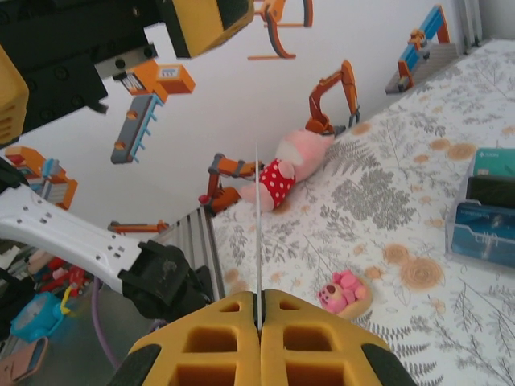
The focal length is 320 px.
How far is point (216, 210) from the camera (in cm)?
79.1
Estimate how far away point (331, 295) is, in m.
0.372
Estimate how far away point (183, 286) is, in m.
0.460
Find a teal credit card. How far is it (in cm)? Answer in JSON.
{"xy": [492, 161], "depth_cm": 35.9}
